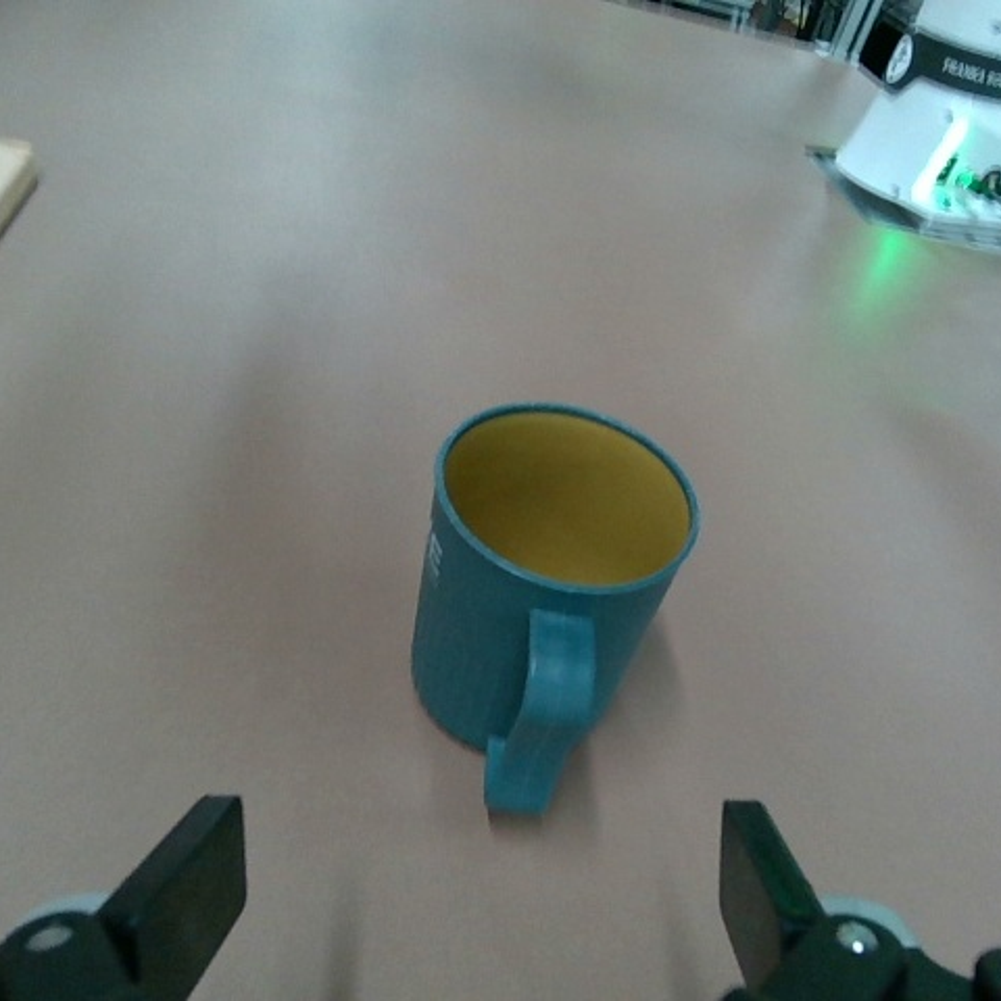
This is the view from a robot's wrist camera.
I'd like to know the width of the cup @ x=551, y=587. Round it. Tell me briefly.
It measures about 7 cm.
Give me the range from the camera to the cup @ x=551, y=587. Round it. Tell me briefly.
Around 21 cm.
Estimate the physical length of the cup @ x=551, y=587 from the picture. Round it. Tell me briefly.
Approximately 11 cm.
